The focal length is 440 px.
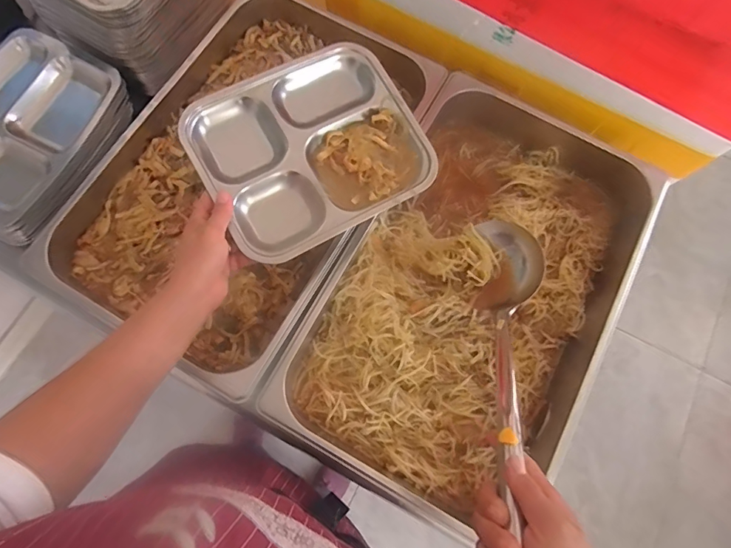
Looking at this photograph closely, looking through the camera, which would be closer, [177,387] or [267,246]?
[267,246]

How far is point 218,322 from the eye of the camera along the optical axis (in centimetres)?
53.8

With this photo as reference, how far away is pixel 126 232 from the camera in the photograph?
0.552 meters

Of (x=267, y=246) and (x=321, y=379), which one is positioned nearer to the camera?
(x=267, y=246)

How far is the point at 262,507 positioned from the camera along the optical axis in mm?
280

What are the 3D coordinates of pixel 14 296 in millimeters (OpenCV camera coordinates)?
(-950, 61, 1130)

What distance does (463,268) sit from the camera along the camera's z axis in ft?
1.840

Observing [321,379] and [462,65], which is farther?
[462,65]

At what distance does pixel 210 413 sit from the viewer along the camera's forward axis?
1.244m

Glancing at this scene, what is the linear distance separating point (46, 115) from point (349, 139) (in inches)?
18.59

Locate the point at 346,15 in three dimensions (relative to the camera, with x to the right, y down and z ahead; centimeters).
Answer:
(-3.1, -39.5, 67.6)

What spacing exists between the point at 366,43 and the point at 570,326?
498 mm

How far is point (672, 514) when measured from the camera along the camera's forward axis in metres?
1.312

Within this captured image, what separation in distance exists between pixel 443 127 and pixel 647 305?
48.91 inches

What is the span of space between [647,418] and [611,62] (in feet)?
4.090

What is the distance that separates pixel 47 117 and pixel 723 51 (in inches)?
33.46

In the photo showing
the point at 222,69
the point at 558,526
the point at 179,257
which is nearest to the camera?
the point at 558,526

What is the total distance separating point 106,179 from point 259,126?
0.756 ft

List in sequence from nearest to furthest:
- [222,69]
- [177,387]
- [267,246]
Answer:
[267,246]
[222,69]
[177,387]

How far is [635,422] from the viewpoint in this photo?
1.440m

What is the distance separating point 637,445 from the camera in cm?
140.5

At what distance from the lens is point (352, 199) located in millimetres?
501

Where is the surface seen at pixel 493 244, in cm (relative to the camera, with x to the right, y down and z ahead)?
(15.6, -3.6, 56.2)
